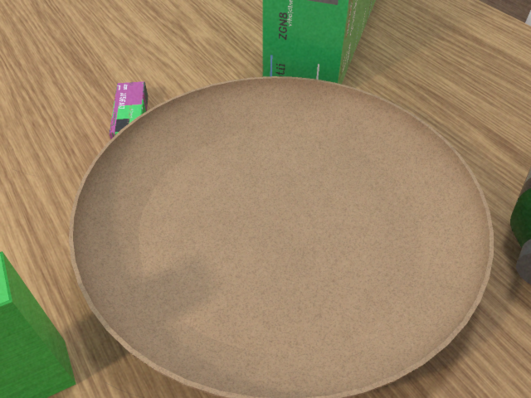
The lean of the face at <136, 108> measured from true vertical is 90 degrees.
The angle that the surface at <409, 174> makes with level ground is 24 degrees.
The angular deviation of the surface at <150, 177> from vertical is 68 degrees.
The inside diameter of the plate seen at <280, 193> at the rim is 25cm.
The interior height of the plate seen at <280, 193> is 3cm.
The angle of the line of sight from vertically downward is 42 degrees.
